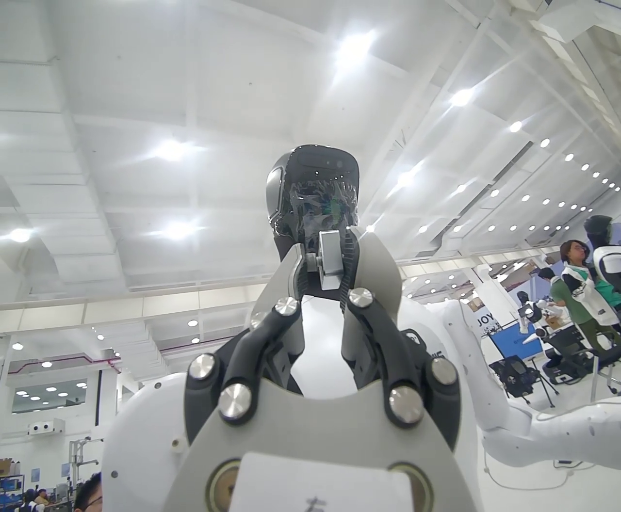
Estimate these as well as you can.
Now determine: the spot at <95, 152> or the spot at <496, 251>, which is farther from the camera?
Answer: The spot at <496, 251>
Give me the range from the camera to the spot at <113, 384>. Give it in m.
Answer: Approx. 4.86 m
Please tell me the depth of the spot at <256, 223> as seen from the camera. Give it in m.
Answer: Approx. 4.13 m
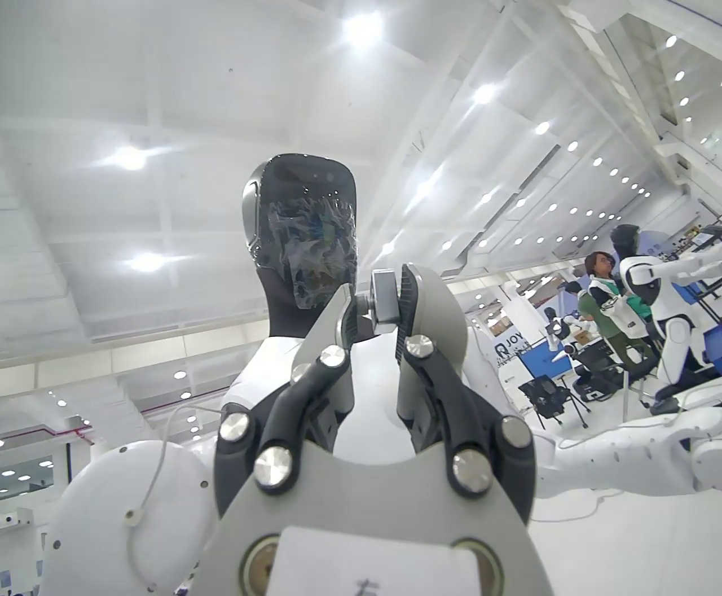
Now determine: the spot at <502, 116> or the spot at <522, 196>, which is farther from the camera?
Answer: The spot at <522, 196>
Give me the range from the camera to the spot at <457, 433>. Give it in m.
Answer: Approx. 0.07 m
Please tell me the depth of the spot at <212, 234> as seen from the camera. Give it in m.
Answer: Approx. 3.51 m
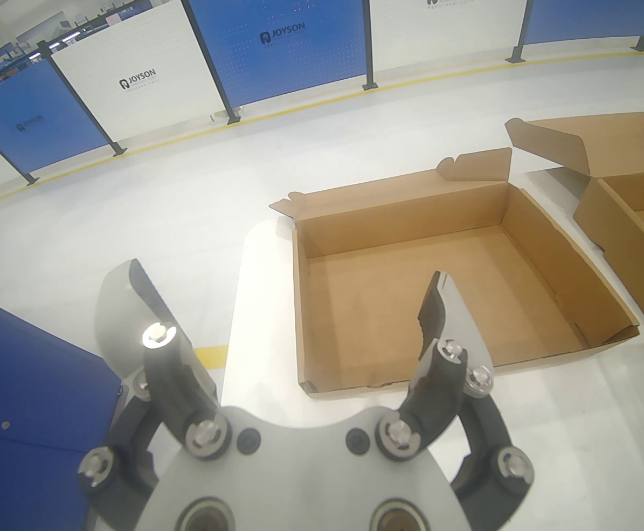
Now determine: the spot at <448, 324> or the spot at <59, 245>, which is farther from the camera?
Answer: The spot at <59, 245>
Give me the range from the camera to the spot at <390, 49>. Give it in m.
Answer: Approx. 2.37 m
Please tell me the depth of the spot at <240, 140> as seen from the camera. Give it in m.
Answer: Approx. 2.42 m
